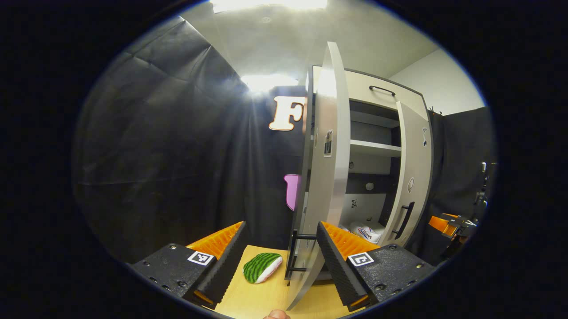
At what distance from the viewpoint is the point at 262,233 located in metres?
1.103

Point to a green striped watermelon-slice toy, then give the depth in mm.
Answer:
(262, 267), 556 mm

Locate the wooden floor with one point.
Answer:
[266, 296]

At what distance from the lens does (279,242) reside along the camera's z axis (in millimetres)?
1105

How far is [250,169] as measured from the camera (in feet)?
3.589

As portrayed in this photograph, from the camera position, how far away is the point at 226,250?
81 millimetres

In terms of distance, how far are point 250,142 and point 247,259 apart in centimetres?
97.0

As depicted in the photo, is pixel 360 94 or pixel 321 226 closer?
pixel 321 226

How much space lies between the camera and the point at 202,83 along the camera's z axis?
1.536 feet

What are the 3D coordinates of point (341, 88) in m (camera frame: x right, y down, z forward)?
(0.070, -0.102, 0.140)

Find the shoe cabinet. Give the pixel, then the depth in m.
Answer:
[373,133], 0.684 m

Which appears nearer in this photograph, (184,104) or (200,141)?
(184,104)

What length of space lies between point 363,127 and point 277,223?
104.4 centimetres

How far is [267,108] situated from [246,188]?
0.766m

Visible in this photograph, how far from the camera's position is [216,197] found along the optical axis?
72.4cm

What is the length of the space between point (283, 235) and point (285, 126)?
1.058m

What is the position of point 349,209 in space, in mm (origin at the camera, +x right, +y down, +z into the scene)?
(369, 299, 701)

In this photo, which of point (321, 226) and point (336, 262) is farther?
point (321, 226)

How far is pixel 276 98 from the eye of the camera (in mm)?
1072

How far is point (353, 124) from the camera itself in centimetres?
69.0
